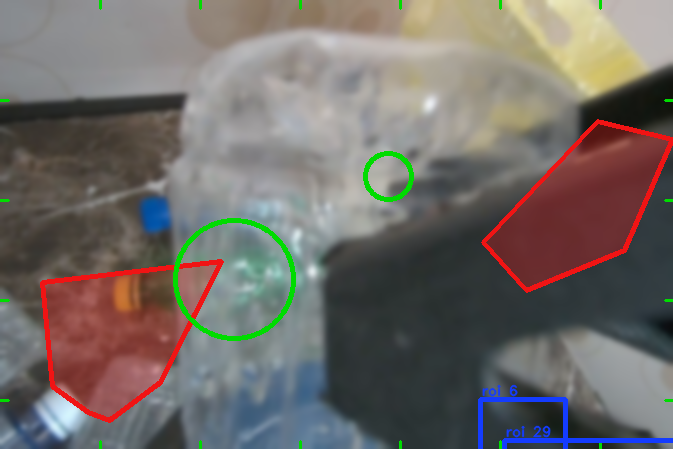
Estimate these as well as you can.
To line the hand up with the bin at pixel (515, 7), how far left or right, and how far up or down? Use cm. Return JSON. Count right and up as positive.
{"right_cm": 12, "up_cm": 10}
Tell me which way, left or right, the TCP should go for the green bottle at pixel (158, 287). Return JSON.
{"value": "left"}
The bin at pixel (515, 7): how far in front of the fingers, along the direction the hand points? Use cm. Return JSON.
{"value_cm": 19}
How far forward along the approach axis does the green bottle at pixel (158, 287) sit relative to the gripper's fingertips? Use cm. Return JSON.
{"value_cm": 17}
